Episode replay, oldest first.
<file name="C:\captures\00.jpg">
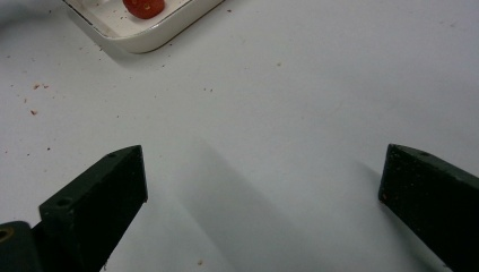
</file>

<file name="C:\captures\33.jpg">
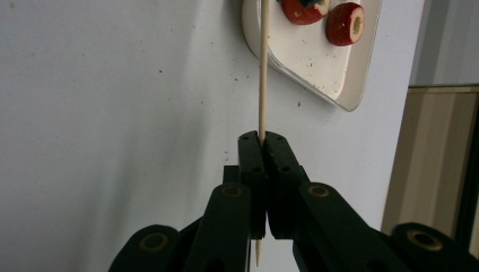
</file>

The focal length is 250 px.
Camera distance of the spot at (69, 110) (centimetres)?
8.5 centimetres
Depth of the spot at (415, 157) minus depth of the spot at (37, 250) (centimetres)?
110.5 centimetres
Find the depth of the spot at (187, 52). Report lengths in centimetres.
11.5 centimetres
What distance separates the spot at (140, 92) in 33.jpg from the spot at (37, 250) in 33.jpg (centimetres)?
6.6 centimetres
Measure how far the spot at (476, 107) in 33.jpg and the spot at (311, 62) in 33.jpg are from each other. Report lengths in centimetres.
131.5 centimetres
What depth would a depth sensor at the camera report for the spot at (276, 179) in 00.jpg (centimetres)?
10.9 centimetres
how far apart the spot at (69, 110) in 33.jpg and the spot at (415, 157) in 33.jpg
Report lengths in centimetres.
144.0 centimetres
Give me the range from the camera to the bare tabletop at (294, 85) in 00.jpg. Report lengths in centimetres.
13.5 centimetres
